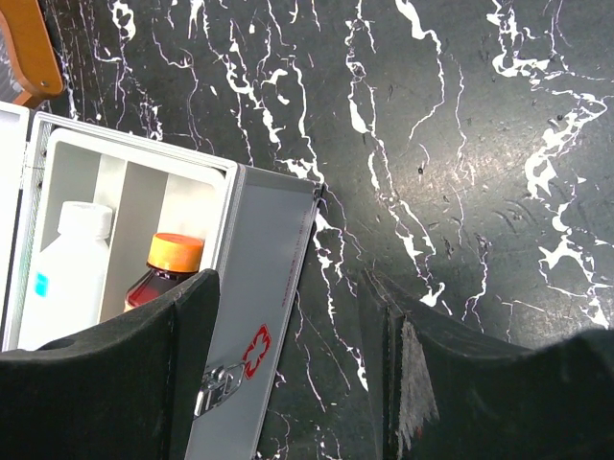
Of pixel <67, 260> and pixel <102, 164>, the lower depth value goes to pixel <67, 260>.
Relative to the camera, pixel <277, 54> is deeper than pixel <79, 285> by 0.07 m.
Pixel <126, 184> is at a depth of 0.22 m.
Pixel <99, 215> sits 0.24 m from the camera.
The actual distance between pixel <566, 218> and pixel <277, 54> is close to 0.24 m.
